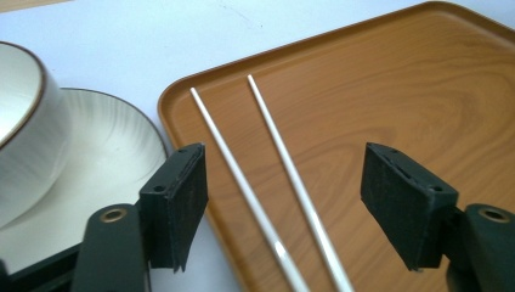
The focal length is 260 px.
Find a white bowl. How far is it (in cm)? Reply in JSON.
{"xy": [34, 116], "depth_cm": 11.6}
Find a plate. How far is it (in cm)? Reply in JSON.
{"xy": [117, 150], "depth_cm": 18.1}
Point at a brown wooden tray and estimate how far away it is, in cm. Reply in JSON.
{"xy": [400, 82], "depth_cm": 24.6}
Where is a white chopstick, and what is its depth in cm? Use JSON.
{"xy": [340, 279], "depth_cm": 14.3}
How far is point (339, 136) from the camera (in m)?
0.20
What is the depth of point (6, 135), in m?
0.11
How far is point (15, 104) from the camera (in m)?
0.16
